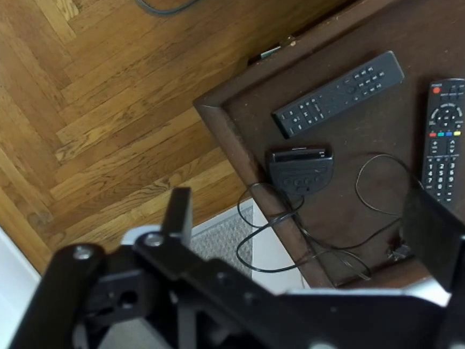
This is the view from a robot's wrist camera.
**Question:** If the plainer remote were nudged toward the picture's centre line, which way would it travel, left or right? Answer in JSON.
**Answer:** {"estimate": "left"}

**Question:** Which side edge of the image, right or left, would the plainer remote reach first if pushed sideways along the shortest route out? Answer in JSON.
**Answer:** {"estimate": "right"}

